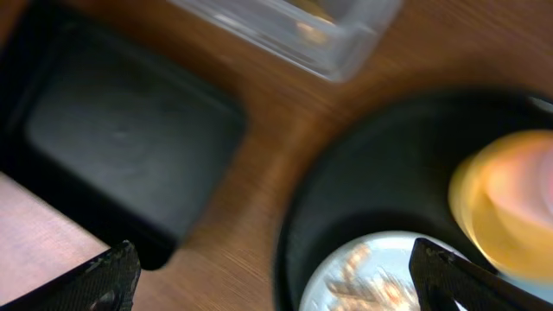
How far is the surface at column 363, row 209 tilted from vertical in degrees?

90

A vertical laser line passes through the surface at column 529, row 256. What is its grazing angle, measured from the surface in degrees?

38

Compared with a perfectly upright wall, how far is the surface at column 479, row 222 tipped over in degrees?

48

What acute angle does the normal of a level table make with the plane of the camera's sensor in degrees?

85

